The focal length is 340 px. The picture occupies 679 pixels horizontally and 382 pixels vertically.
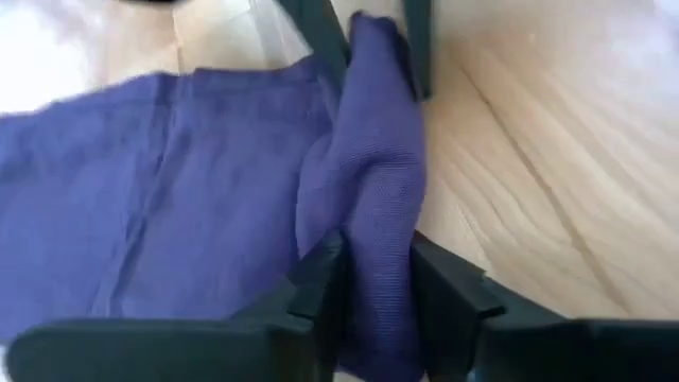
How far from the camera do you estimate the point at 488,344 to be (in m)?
0.058

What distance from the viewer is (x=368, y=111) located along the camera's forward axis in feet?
0.358

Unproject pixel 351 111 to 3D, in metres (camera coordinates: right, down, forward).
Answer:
(0.003, -0.027, 0.111)

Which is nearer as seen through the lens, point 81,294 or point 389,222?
point 389,222

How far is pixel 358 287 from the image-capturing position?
91mm

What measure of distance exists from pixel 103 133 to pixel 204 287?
0.348ft

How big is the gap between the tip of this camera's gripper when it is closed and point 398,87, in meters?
0.056

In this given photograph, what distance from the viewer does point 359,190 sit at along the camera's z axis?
0.349ft

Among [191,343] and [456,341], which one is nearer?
[191,343]

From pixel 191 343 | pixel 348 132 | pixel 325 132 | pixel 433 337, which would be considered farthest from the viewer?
pixel 325 132

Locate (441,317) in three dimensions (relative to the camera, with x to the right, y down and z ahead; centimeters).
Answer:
(2.3, 2.8, 7.8)

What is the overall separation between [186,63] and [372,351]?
0.547 feet

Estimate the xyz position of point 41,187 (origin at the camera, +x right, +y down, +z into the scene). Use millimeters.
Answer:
(-151, -4, 171)

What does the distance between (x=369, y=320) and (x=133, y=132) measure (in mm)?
149

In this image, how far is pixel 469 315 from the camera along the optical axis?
6.4cm

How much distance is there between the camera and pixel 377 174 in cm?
10.3

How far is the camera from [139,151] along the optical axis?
16.2 cm

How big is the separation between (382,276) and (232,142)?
94 millimetres

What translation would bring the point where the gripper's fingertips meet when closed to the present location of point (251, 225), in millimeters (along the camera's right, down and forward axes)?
(-44, -7, 19)

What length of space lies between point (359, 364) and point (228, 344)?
0.213 ft

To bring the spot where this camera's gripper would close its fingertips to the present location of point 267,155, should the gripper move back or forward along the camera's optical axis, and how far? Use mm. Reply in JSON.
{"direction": "forward", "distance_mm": 30}

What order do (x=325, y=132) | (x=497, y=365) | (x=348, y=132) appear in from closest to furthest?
(x=497, y=365) → (x=348, y=132) → (x=325, y=132)

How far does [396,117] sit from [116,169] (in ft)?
0.449

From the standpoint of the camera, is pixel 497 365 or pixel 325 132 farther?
pixel 325 132

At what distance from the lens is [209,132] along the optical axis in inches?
6.07

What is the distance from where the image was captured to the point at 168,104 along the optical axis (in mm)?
168

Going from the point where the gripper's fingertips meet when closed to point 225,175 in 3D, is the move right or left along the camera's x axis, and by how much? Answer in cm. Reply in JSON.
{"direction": "left", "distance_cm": 5.9}
